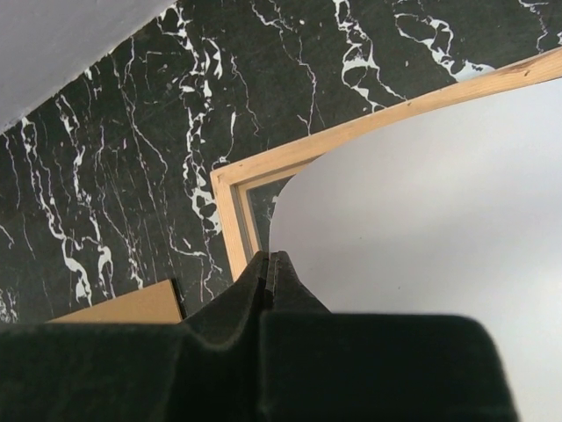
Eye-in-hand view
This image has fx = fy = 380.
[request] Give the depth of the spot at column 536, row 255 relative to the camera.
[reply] 21.0 centimeters.
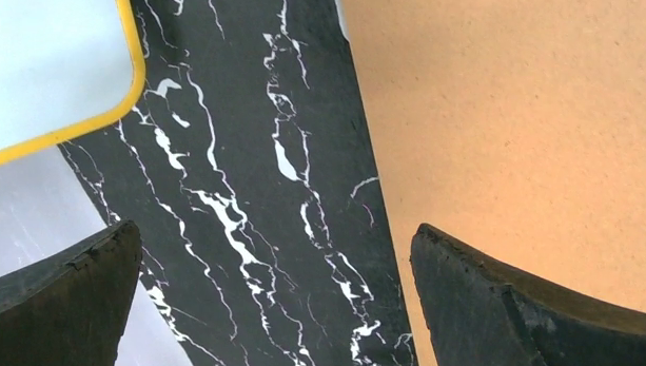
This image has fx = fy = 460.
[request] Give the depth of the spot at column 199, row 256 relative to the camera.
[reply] 31.3 centimeters.
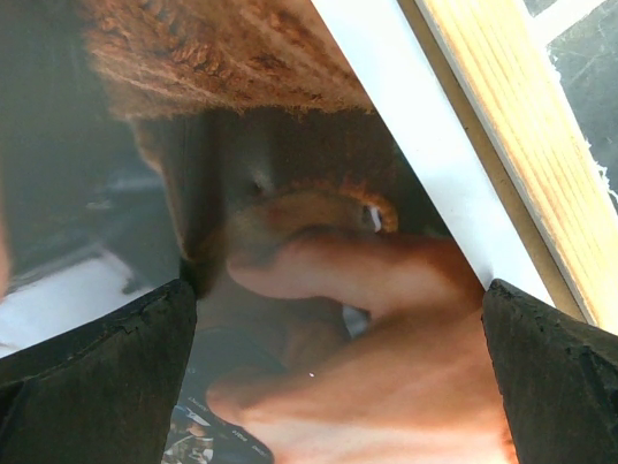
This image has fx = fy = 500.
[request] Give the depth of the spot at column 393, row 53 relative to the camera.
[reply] 11.4 centimeters.
